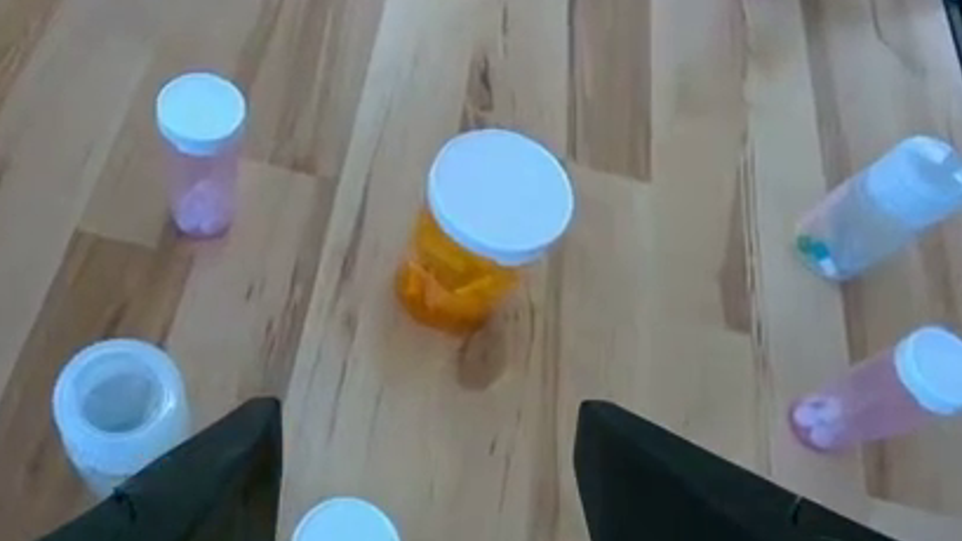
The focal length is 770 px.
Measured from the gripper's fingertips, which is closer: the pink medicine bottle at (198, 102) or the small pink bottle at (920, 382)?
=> the pink medicine bottle
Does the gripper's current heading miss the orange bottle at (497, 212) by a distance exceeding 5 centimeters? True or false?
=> false
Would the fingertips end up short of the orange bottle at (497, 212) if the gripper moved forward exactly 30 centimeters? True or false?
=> false
